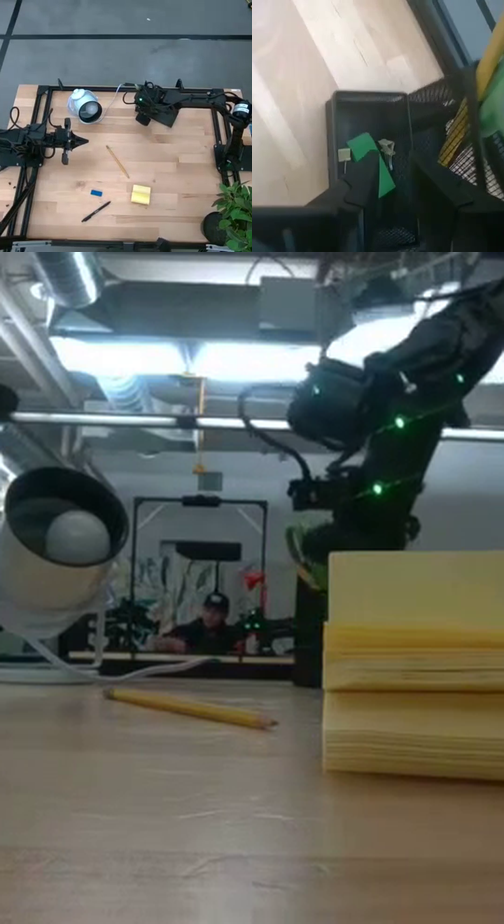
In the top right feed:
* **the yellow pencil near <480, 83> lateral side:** Right.
